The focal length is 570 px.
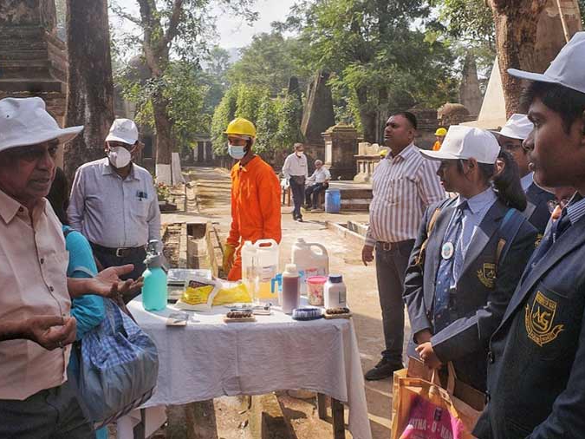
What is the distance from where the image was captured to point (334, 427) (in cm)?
351

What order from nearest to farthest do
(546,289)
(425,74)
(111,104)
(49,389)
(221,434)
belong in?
(546,289) < (49,389) < (221,434) < (111,104) < (425,74)

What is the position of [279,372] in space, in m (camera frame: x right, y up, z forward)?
(-0.08, -0.89, 3.33)

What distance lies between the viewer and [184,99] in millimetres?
21642

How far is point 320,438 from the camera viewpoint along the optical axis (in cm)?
388

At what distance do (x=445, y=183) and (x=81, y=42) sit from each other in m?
5.37

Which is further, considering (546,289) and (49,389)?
(49,389)

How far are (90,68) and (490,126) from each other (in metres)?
6.78

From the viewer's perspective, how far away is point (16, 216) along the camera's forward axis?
6.24 feet

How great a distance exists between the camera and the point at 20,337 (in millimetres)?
1732

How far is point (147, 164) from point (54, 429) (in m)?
33.7

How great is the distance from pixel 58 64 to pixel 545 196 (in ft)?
23.5

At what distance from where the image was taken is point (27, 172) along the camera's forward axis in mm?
1906

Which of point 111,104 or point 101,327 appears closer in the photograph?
point 101,327

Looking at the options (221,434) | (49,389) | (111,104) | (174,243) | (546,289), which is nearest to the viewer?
(546,289)

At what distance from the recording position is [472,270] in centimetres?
272

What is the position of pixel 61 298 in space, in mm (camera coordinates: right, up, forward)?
(-816, -281, 1996)

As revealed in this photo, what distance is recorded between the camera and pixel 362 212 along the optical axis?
17184mm

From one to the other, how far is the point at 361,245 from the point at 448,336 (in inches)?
329

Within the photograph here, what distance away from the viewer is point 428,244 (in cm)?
313

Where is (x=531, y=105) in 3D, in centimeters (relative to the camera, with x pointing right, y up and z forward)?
(66, 32, 161)

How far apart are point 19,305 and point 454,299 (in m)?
1.95
